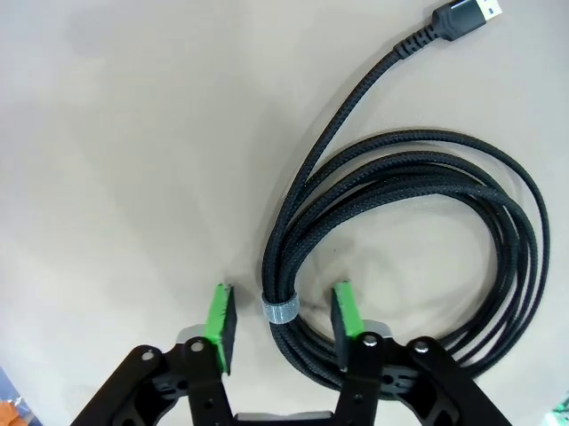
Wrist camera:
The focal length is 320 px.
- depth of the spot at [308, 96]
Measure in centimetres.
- 11.6 cm
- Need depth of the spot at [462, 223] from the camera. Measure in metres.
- 0.132 m
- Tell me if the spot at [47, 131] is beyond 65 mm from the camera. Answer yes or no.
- yes
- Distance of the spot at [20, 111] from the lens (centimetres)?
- 11.9 cm
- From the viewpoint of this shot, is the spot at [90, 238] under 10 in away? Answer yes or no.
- yes
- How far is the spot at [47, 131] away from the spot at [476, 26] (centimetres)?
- 19.6 cm
